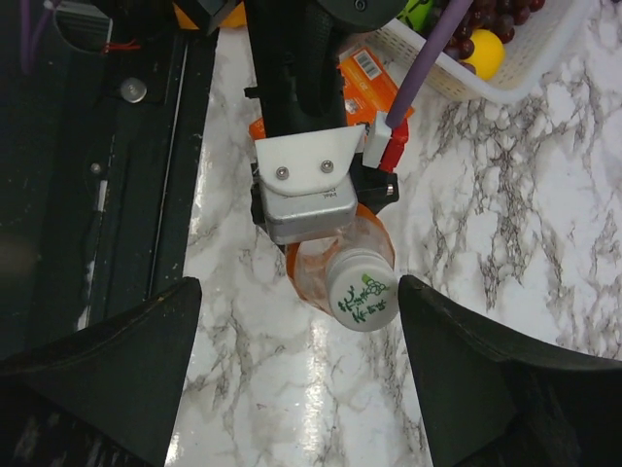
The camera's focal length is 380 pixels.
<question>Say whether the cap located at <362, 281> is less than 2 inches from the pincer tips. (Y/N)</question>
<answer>Y</answer>
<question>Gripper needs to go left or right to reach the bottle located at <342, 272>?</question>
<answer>right</answer>
